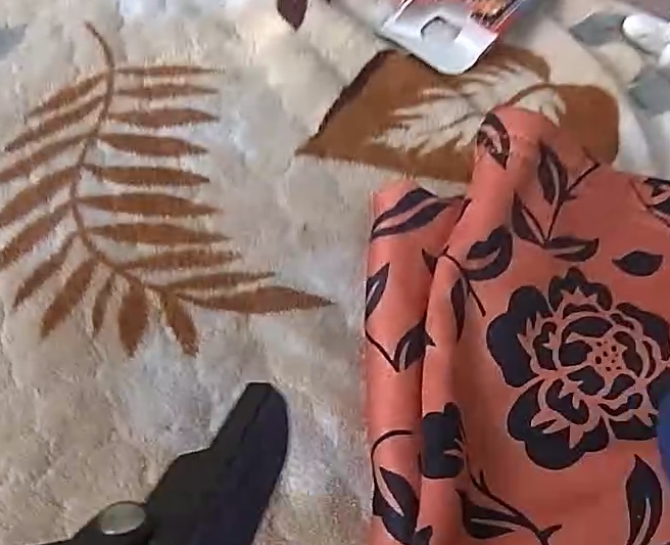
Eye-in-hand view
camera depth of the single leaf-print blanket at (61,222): 243 mm
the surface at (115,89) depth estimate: 283 mm
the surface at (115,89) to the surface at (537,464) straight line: 246 mm
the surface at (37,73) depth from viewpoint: 283 mm
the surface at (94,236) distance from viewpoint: 241 mm
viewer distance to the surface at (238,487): 90 mm
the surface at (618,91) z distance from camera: 302 mm
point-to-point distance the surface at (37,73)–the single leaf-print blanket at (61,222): 96 mm
